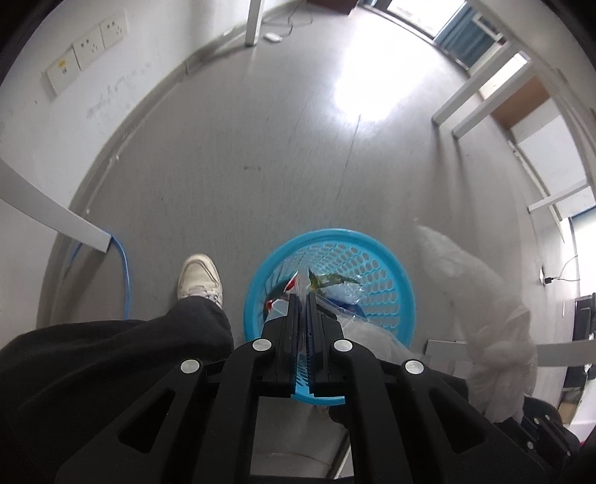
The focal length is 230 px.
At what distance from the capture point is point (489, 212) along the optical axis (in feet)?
2.782

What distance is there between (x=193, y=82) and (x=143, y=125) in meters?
0.260

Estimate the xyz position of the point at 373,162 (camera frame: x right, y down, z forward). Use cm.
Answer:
(24.1, -28.1, 70.6)

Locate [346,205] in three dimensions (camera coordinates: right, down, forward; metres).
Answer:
(0.129, -0.117, 0.638)

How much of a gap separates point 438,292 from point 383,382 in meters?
0.736

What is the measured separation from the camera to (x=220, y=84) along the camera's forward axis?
2.114 ft

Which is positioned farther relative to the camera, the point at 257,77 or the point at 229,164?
the point at 257,77

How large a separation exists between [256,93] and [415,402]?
0.872 metres

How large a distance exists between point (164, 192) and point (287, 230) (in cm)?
35.0

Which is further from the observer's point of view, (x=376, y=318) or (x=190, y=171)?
(x=190, y=171)

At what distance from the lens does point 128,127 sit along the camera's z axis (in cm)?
48.8

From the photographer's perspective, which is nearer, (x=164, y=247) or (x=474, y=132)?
(x=164, y=247)

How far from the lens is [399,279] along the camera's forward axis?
0.347 meters

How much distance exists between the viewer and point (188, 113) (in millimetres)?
587

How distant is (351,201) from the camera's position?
644 mm

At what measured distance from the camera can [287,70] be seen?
0.738 m

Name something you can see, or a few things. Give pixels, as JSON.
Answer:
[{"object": "clear wrapper", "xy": [335, 285]}]

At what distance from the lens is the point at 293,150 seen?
64.1 cm
